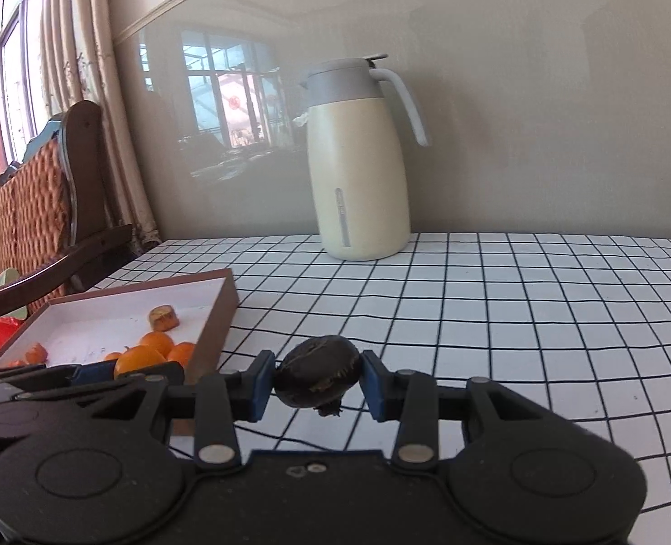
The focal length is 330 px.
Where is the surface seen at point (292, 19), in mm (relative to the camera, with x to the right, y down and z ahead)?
(-67, -428, 448)

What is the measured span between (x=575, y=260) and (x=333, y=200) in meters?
0.330

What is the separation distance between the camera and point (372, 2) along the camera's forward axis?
1.311 feet

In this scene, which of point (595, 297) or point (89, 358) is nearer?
point (595, 297)

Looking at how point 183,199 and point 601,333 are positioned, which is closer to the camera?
point 601,333

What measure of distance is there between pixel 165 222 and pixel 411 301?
646 mm

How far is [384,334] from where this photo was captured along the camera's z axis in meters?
0.306

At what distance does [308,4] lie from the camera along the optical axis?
428 mm

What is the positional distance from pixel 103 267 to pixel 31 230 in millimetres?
340

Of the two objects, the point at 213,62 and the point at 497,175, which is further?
the point at 213,62

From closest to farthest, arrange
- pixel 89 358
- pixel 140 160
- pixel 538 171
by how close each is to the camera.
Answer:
1. pixel 89 358
2. pixel 538 171
3. pixel 140 160

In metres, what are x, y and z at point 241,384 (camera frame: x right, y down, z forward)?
(-0.028, 0.034, 0.095)

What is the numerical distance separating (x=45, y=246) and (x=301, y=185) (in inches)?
25.93

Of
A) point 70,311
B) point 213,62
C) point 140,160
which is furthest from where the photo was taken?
point 140,160

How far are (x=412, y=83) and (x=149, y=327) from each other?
0.498 meters

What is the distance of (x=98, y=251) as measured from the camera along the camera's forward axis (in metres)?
0.589

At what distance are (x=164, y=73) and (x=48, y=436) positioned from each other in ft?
2.491

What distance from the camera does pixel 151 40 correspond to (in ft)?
1.749

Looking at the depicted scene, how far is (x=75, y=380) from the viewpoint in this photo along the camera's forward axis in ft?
0.459

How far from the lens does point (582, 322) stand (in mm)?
258

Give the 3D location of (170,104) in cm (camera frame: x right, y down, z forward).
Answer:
(-34.6, -36.2, 59.4)

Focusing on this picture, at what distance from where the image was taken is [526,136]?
16.42 inches

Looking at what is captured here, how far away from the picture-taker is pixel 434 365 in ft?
0.843
